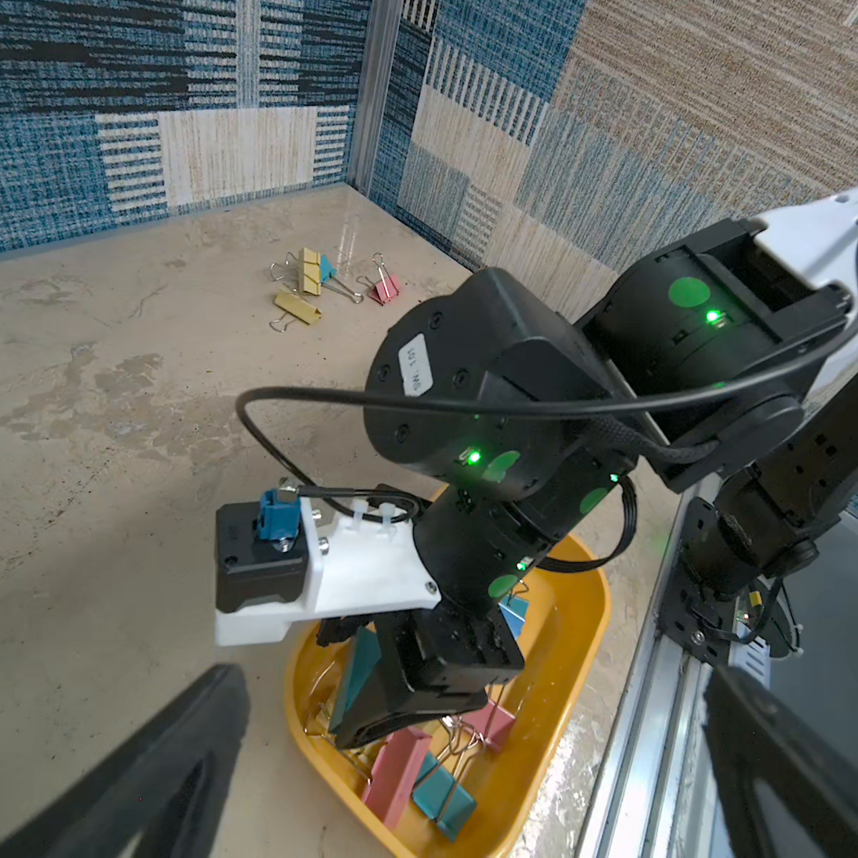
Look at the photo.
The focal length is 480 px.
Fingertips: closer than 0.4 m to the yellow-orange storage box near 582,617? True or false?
True
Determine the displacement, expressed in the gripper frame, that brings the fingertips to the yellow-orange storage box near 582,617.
Right by 0.085 m, down by 0.232 m, forward by 0.222 m
